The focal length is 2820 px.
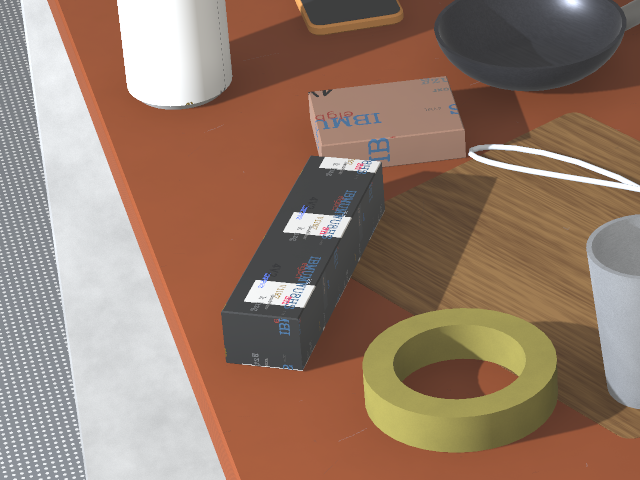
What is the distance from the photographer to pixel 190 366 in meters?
1.684

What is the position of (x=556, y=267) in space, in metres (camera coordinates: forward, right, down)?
(1.732, 0.145, 0.017)

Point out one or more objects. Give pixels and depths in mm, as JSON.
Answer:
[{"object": "box", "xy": [303, 263], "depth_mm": 1686}]

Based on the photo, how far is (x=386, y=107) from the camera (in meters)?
1.874

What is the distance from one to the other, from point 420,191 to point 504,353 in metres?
0.211

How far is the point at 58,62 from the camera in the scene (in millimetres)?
2291

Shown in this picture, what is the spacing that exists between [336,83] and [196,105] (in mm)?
99

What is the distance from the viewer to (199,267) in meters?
1.761

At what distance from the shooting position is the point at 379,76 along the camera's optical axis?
195.9cm

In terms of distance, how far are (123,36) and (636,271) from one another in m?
0.474

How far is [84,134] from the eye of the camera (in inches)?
91.73

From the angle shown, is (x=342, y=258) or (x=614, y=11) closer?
(x=342, y=258)

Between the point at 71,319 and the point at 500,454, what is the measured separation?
0.903 m

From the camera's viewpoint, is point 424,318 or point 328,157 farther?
point 328,157

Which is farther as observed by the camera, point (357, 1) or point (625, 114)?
point (357, 1)

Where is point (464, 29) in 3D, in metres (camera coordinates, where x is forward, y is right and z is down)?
(1.972, 0.101, -0.147)

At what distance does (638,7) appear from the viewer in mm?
1990

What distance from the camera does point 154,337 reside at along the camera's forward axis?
8.025 ft
